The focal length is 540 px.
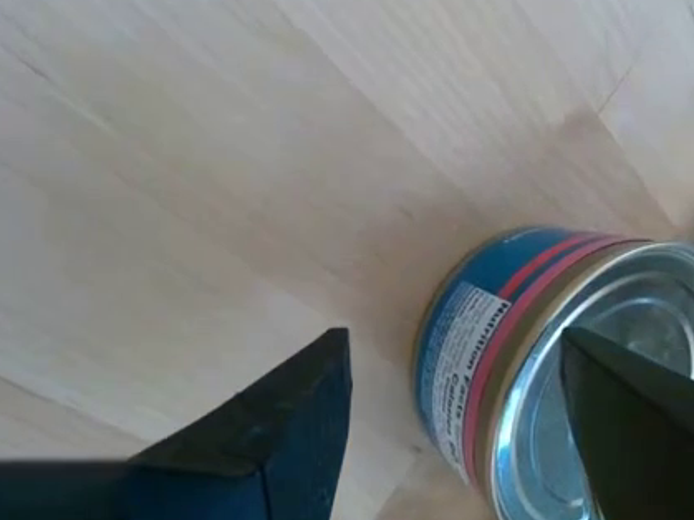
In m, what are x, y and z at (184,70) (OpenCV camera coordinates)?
(-0.034, -0.040, 0.117)

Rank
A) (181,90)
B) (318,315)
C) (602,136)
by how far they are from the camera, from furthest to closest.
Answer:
(602,136) > (318,315) > (181,90)

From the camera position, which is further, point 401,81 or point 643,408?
point 401,81

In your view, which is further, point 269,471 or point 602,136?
point 602,136

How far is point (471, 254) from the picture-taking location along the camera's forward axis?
15.3 centimetres

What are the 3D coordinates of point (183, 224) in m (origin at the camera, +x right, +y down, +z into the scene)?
(-0.036, -0.008, 0.124)

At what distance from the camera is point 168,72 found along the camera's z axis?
11.6 centimetres

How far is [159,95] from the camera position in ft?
0.383

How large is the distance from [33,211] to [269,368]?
62 millimetres

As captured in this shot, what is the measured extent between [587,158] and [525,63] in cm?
3.7

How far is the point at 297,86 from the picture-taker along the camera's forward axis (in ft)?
0.414

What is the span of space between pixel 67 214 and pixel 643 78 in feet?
0.543

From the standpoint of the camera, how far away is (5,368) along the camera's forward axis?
0.386ft

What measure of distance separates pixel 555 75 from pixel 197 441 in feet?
0.452

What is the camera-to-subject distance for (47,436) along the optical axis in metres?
0.123

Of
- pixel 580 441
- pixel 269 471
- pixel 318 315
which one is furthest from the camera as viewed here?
pixel 318 315

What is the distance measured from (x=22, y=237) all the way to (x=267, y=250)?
4.9 cm

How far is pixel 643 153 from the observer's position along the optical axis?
0.555 feet

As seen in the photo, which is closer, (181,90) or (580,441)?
(580,441)

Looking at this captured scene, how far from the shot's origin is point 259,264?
0.132 meters

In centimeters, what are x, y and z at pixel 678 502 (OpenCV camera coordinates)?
(4.3, 3.2, 6.5)

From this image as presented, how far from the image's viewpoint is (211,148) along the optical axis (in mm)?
122

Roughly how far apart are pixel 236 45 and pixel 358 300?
0.067 metres
